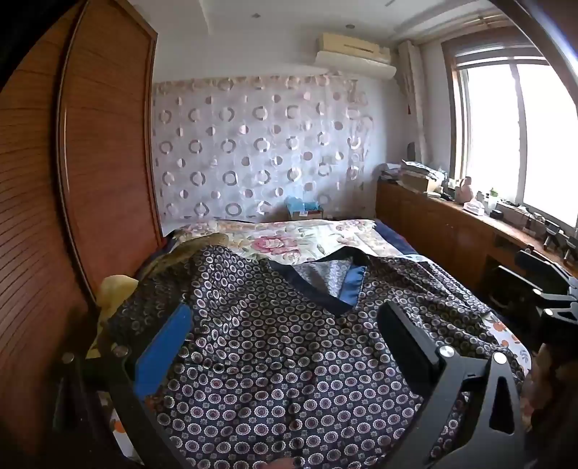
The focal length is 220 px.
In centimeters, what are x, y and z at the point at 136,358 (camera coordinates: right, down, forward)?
(-5.1, 4.0, 5.8)

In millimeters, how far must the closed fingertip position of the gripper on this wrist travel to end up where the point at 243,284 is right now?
316

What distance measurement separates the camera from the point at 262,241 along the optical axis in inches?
50.12

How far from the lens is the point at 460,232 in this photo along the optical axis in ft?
3.894

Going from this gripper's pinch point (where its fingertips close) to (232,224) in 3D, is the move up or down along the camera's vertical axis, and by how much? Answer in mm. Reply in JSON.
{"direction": "up", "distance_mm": 161}

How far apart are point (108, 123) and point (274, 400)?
41.15 inches

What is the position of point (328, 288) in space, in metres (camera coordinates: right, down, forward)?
(0.087, 0.086, 0.413)

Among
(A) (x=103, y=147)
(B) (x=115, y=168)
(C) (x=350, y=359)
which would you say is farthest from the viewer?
(B) (x=115, y=168)

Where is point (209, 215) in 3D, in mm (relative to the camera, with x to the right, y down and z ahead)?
(-710, -265, 2073)

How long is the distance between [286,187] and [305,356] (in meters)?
1.939

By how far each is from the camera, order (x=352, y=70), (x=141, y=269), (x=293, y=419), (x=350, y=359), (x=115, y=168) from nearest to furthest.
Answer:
(x=293, y=419) → (x=350, y=359) → (x=115, y=168) → (x=141, y=269) → (x=352, y=70)

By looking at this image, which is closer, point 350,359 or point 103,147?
point 350,359

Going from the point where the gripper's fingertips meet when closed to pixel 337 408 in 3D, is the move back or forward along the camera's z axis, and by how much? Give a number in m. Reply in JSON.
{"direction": "forward", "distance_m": 0.068}

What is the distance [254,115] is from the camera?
177.3 cm

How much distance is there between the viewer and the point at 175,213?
201.1 cm

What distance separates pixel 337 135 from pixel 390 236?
3.848 feet

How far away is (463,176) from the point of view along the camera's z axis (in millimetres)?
1448

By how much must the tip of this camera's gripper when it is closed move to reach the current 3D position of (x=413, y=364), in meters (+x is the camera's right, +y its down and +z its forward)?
(0.051, 0.013, -0.064)

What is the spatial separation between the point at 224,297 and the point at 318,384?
21.4 centimetres

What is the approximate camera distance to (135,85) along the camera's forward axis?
0.725 meters

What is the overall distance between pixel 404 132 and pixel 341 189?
1022 millimetres

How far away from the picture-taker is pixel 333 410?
0.197 m

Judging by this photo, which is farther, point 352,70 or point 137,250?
point 352,70

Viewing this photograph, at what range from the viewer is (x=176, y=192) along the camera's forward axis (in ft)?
6.345

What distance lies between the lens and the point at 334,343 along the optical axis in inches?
11.55

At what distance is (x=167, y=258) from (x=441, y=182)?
2.011 metres
